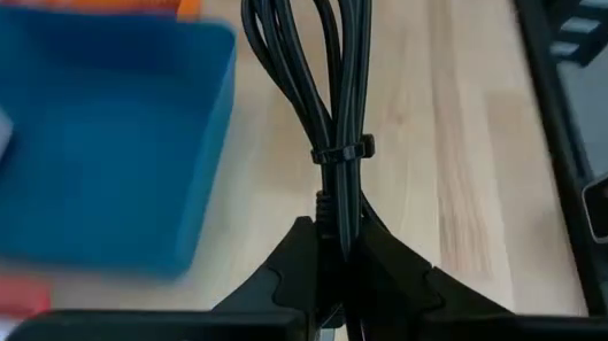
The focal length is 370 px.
Let me know how far beyond the point at [332, 312] the point at [233, 198] sits along the viewing direction.
Answer:
0.181 m
From where the camera stands, is the point at [484, 322] or the point at [47, 199] closer?
Answer:
the point at [484, 322]
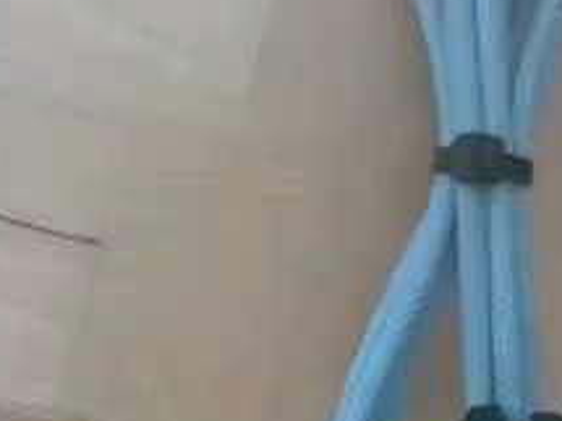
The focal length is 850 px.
From where the camera stands, is the point at [22, 113] or the point at [505, 3] closer?
Answer:
the point at [505, 3]
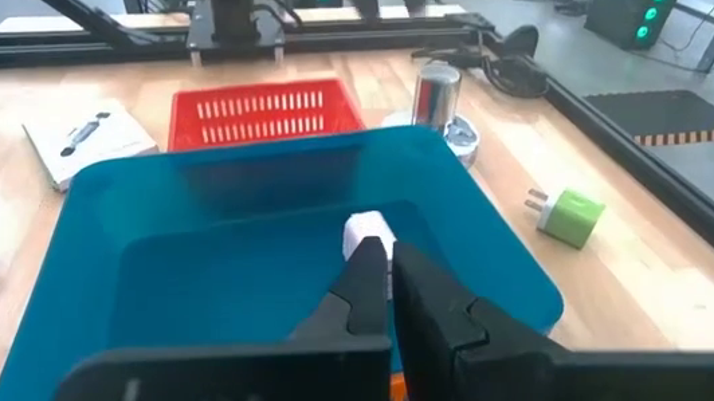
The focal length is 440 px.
From where the camera stands, is the point at [415, 217] or the point at [329, 0] closer?
Answer:
the point at [415, 217]
